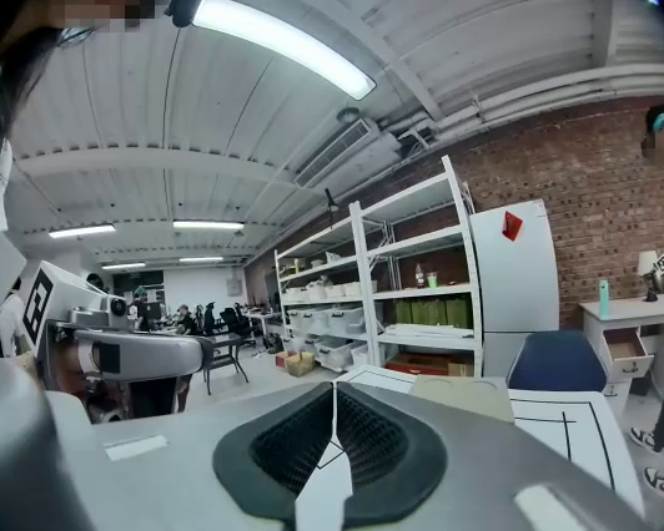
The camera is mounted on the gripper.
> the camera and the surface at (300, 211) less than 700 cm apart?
Yep
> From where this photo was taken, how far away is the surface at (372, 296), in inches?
About 71.0 in
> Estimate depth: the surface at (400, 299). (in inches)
About 77.7 in
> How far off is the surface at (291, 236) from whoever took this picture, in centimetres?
About 428.9 cm
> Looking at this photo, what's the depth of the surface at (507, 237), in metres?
About 0.975 m
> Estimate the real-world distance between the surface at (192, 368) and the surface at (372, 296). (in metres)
About 1.786 m
